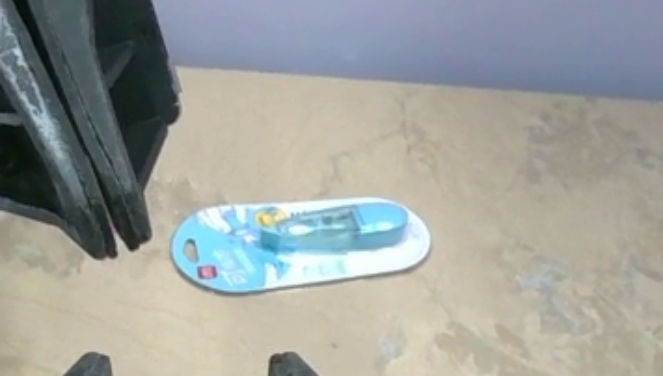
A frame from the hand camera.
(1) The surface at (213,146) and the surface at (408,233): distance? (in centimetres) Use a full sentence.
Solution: The real-world distance between the surface at (213,146) and the surface at (408,233) is approximately 16.1 cm.
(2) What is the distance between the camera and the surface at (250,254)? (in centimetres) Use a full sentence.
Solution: Seen from the camera, the surface at (250,254) lies at a depth of 51.5 cm.
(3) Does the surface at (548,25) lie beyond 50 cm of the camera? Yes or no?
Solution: yes
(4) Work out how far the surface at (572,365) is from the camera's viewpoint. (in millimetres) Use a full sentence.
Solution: The distance between the lens and the surface at (572,365) is 483 mm.
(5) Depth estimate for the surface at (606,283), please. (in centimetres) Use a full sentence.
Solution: The distance between the lens and the surface at (606,283) is 54.0 cm.
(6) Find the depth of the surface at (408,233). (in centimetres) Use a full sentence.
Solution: The range from the camera to the surface at (408,233) is 54.6 cm.
